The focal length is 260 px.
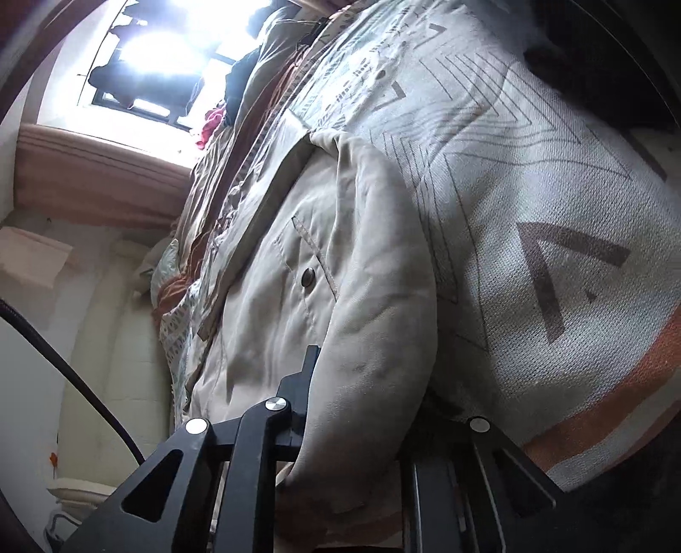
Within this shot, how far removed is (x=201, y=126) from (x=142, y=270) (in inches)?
50.96

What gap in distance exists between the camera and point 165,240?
1597 mm

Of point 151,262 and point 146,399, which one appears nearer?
point 146,399

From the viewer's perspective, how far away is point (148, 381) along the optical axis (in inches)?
40.00

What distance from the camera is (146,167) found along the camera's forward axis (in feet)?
4.396

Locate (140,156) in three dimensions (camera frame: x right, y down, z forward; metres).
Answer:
(-1.364, -0.899, 1.296)

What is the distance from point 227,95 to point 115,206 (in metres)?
1.165

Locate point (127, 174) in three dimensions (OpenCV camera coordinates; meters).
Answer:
(-1.450, -0.775, 1.291)

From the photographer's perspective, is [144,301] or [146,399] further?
[144,301]

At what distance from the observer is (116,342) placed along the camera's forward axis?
1.079 metres

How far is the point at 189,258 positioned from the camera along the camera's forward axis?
1.195 meters

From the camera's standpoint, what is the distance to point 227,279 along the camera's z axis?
1.270 feet

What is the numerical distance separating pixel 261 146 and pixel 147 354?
3.854 ft

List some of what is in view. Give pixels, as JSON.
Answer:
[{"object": "matching snap", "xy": [307, 277]}]

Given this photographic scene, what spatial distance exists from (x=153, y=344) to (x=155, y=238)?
0.879m

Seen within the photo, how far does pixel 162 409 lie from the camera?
96.8 cm

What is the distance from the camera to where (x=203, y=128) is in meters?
1.591
